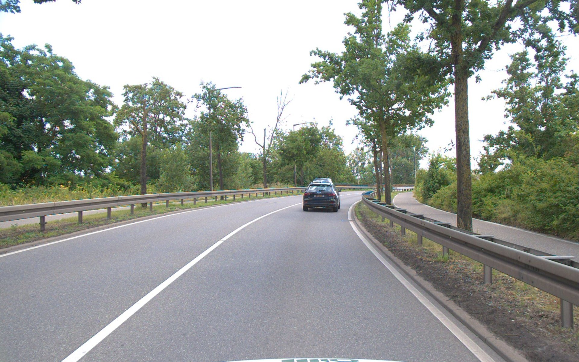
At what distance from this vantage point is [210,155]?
4055cm

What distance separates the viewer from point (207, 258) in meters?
9.25

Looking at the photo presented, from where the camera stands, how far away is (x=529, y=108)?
59.6ft

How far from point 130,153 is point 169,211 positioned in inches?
1135

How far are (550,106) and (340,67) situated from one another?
8.94 meters

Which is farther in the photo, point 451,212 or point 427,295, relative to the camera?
point 451,212

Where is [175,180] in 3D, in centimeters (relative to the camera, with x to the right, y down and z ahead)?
(-1043, 17, 4273)

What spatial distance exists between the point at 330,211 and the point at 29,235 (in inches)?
611

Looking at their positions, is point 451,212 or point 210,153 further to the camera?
point 210,153

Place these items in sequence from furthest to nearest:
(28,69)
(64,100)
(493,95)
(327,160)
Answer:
(327,160) → (28,69) → (64,100) → (493,95)

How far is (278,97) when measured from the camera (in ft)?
147

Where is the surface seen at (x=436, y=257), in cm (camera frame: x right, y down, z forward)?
(256, 136, 878)

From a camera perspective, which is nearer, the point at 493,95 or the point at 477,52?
the point at 477,52

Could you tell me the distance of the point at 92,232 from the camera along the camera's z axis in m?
13.2

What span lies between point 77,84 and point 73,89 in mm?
1670

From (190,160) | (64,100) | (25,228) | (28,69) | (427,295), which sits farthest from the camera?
(190,160)

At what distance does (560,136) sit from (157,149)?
48.7 metres

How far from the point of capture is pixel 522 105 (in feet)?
64.7

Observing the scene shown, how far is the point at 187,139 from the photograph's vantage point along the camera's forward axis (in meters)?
57.8

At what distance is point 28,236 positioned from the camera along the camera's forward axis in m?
11.3

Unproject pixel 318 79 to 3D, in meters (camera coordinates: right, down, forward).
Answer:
(1.13, -4.45, 23.00)

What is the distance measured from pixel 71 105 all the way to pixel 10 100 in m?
4.35

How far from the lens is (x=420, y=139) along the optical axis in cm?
3122
